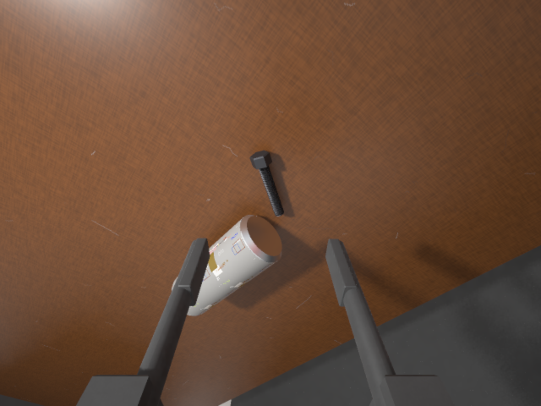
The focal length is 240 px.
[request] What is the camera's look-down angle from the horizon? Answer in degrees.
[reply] ~56 degrees
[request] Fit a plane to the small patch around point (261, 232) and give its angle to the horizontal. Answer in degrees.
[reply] ~90 degrees
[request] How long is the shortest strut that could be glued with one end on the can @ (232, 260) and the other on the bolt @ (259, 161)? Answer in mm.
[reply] ~14 mm
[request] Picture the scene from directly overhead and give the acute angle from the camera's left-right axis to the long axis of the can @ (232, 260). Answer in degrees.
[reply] ~47 degrees
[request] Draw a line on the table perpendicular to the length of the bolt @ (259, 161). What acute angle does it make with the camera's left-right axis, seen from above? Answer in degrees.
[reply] ~22 degrees
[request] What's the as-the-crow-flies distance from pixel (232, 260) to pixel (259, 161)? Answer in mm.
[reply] ~92 mm
